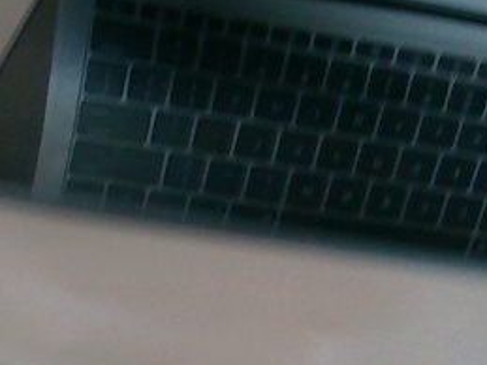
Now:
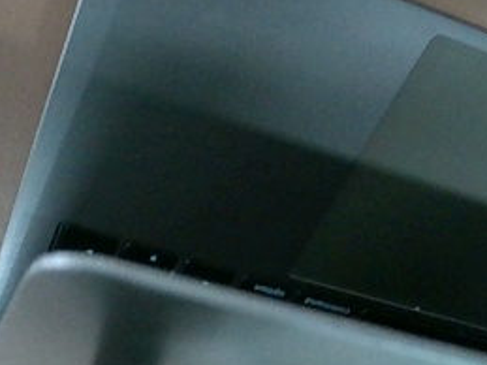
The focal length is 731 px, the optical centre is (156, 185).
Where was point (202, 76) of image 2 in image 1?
out of view
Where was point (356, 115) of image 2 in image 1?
out of view
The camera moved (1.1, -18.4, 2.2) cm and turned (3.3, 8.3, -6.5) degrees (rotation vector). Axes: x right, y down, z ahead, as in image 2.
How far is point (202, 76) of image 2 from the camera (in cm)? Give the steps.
Same point in image 1: out of view, so can't triangulate
Depth ~ 18.5 cm
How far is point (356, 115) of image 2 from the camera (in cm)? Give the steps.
Same point in image 1: out of view, so can't triangulate
Depth ~ 19.3 cm
